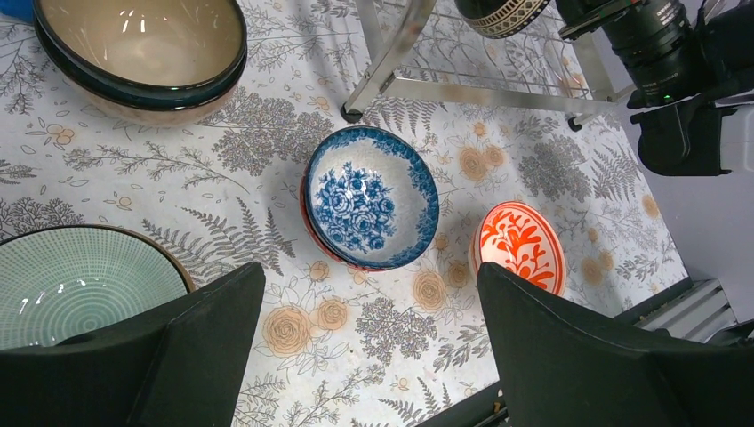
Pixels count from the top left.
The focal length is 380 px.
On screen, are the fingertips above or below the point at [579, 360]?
In the picture, the fingertips are above the point at [579, 360].
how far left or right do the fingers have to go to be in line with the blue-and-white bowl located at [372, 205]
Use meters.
Around 0.004 m to the left.
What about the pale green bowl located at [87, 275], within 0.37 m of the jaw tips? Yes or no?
Yes
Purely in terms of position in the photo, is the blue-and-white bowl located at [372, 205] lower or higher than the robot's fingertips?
The blue-and-white bowl located at [372, 205] is higher in the photo.
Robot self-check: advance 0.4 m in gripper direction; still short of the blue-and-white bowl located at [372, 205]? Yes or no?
No
